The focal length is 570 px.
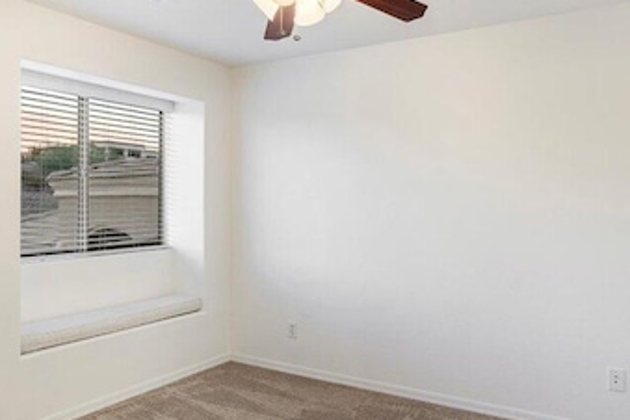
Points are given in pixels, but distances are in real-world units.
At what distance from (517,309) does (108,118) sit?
9.91 feet

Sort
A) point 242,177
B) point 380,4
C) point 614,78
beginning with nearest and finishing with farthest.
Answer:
point 380,4 < point 614,78 < point 242,177

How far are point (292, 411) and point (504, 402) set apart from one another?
1.27 metres

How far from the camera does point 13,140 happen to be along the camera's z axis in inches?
115

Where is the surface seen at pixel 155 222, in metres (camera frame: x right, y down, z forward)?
(-1.29, 0.09, 4.45)

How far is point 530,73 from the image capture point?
338cm

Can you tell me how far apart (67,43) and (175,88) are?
0.89 metres

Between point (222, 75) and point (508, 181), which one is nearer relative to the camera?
point (508, 181)

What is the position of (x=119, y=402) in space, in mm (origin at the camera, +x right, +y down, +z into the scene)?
(-1234, 1206, 3501)

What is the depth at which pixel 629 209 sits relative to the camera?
316 cm

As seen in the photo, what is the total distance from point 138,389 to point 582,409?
267 cm

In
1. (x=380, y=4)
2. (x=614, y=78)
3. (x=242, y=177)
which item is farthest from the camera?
(x=242, y=177)

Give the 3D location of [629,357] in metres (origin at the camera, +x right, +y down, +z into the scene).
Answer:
(1.66, 0.79, 3.16)

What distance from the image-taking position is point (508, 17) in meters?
3.33

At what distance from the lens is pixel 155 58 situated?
378 centimetres

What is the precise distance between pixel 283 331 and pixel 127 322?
1191 millimetres

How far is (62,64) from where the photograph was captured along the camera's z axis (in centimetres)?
316

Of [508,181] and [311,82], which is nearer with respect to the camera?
[508,181]

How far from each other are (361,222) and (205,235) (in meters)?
1.21

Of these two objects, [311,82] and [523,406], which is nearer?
[523,406]

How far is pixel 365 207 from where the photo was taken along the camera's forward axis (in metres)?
3.93

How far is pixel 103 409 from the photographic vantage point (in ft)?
11.1

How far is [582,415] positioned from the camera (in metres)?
3.27
